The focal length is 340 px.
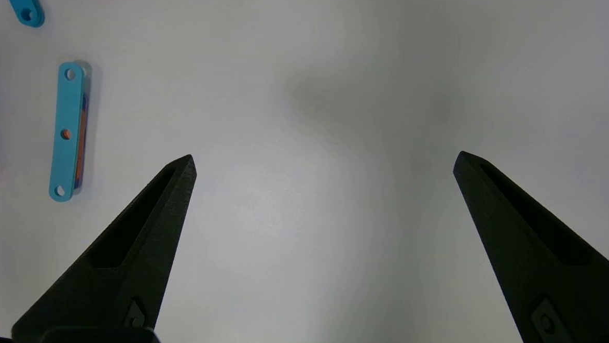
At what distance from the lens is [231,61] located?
0.282 m

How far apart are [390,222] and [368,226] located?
0.065 ft

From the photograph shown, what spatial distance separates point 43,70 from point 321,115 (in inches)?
9.56

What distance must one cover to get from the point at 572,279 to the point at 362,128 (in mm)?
221

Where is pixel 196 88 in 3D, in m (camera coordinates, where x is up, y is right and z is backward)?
(0.070, -0.091, -0.286)

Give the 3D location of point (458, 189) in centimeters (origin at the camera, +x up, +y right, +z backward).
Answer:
(-1.6, 13.1, -29.0)

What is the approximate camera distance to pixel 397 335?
1.011ft

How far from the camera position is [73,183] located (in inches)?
11.43

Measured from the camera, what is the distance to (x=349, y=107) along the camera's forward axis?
0.933ft

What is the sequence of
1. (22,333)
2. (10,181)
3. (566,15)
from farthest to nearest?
(10,181) → (566,15) → (22,333)

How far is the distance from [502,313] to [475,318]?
0.024 meters

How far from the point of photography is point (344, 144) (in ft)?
0.945

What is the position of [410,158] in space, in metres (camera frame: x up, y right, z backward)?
(0.011, 0.090, -0.288)

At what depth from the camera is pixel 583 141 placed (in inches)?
11.09

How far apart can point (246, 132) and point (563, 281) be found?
0.811ft

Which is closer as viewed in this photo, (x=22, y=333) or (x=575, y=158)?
(x=22, y=333)

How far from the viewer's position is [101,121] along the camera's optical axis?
0.292 meters

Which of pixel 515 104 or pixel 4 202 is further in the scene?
pixel 4 202

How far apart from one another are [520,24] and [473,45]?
39 millimetres

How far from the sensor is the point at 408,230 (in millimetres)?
295

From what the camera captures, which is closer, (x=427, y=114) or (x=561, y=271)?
(x=561, y=271)

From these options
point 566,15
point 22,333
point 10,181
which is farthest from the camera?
point 10,181

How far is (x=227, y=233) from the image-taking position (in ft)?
0.987
